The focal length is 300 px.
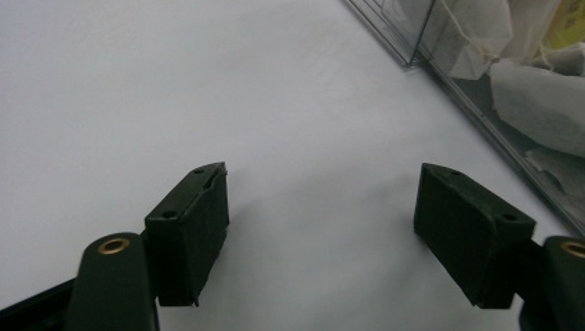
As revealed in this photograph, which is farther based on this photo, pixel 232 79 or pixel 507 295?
pixel 232 79

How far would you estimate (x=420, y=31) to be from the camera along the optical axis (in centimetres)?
12.2

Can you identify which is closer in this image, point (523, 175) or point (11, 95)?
point (523, 175)

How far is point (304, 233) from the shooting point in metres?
0.107

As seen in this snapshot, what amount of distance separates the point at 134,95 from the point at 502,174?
165mm

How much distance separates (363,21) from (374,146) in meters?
0.082

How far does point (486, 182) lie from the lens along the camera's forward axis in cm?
11.5

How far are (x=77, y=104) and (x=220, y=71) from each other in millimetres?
70

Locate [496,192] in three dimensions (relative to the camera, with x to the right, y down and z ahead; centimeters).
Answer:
(7.7, 1.0, 11.2)

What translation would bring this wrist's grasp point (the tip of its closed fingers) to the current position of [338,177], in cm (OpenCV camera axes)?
(0.9, -0.3, 0.5)

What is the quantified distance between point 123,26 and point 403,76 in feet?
0.520

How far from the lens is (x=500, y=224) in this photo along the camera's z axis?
0.203 ft

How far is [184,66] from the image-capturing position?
0.153 meters

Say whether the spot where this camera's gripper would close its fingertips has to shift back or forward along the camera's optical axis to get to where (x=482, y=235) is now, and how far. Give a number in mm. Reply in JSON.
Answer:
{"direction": "back", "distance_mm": 48}

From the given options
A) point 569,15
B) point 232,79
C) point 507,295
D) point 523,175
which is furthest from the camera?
point 232,79

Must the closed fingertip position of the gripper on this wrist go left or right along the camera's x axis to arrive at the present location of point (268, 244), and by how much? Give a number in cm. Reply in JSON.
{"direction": "left", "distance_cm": 1.8}

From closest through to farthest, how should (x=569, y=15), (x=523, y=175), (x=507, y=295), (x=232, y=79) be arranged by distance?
(x=507, y=295) → (x=569, y=15) → (x=523, y=175) → (x=232, y=79)

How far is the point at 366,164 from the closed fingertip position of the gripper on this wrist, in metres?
0.023

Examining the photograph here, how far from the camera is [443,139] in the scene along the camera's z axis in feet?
0.411

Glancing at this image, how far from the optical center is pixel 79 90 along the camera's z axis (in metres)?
0.148

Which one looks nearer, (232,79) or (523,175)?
(523,175)

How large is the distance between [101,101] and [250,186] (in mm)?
89

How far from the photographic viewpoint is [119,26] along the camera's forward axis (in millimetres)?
172

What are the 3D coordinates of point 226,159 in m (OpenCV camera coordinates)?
(-0.027, -0.003, 0.124)

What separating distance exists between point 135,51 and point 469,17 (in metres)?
0.158

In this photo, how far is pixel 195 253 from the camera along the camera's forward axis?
70 mm

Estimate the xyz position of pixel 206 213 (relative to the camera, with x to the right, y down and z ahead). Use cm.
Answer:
(-2.2, 1.2, 7.7)
